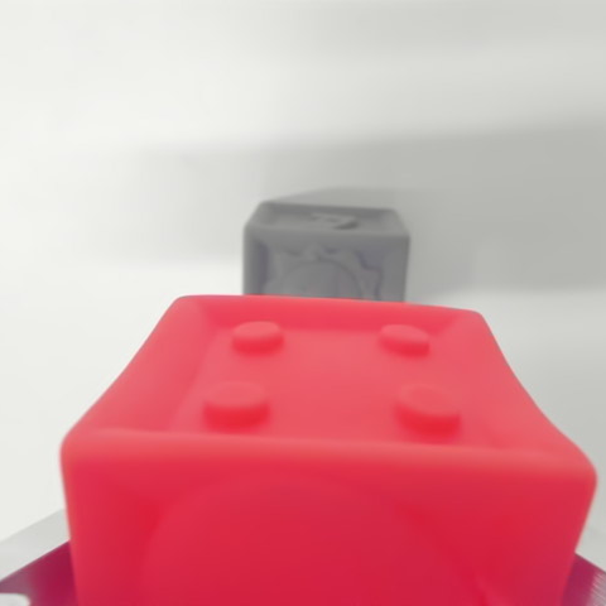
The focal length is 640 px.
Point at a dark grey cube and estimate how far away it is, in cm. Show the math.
Location: (304, 249)
Edge pixels: (244, 246), (408, 254)
Apparent span = √((408 − 244)² + (254 − 246)²) = 164 px
True span ≈ 5.5 cm
Depth = focal length × true span ÷ apparent span = 640 × 5.5 ÷ 164 = 21.5 cm
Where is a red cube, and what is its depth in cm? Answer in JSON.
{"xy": [288, 451], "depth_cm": 6.7}
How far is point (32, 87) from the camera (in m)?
0.250
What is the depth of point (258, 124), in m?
0.252
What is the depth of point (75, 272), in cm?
27.0
